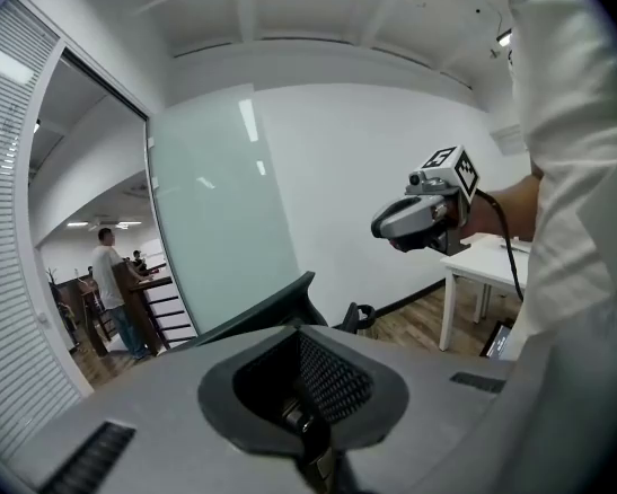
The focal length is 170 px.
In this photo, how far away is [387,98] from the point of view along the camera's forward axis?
1.579m

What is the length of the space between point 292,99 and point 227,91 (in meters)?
0.674

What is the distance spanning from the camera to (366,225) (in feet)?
5.462

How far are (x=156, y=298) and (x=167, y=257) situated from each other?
1.148m

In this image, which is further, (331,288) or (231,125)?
(331,288)

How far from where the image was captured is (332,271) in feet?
5.415

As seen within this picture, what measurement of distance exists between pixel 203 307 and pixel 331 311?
1209mm

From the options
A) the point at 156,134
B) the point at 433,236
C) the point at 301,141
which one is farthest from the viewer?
the point at 301,141

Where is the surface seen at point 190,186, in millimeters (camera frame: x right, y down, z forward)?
(-868, -442, 1041)

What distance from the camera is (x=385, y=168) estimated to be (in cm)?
164.3

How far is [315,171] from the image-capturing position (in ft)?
4.934

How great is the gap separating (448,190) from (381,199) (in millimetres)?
1642

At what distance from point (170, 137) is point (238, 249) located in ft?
3.483

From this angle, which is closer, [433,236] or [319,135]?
[433,236]

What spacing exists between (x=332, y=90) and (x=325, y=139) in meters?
0.648

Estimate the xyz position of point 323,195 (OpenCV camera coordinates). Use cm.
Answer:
(14.0, -47.9, 154.3)

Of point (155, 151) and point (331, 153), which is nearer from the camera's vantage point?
point (155, 151)

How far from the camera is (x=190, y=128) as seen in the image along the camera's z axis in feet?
3.143

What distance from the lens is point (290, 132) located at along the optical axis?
4.624 ft

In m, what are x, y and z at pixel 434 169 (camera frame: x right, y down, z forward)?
(0.192, -0.114, 0.212)

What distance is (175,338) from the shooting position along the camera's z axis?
5.589 feet

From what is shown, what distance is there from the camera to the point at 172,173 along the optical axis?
0.982m

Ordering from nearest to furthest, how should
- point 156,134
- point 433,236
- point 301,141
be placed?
1. point 433,236
2. point 156,134
3. point 301,141
